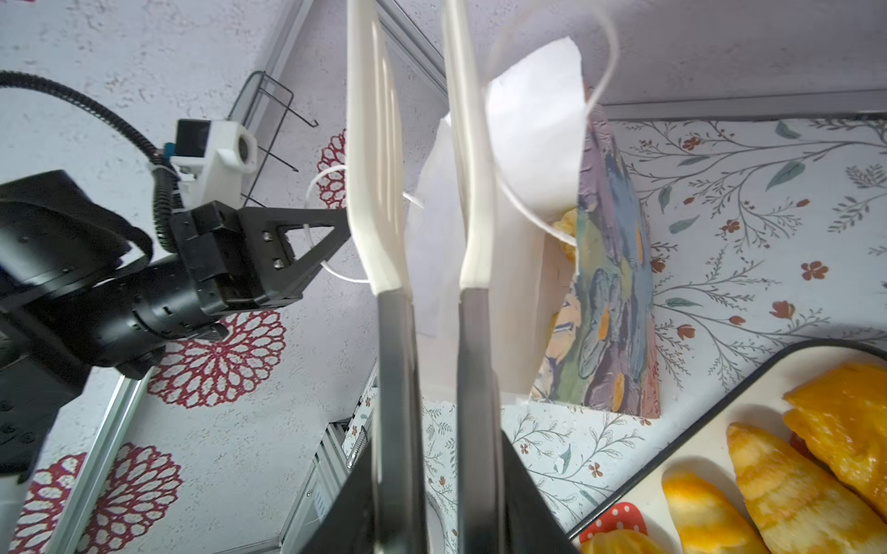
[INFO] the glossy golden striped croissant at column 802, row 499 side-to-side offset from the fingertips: Right: 26 cm.
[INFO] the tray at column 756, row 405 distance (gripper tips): 33 cm.
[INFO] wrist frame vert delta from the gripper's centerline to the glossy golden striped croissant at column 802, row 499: Down: 15 cm.
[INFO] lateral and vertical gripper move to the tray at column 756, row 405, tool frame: Right: 27 cm, down: 13 cm.
